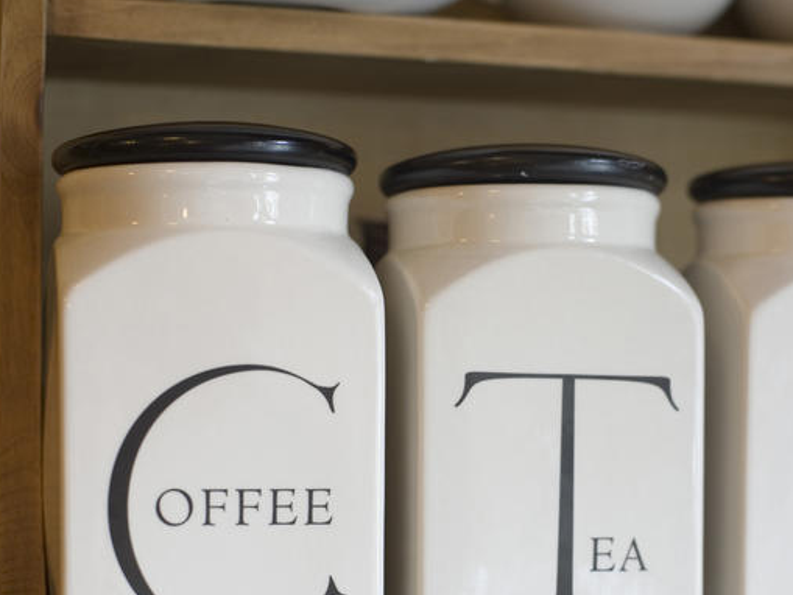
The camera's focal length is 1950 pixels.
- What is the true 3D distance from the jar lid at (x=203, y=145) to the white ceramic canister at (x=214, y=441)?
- 9 cm
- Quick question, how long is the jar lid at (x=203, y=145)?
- 9 cm
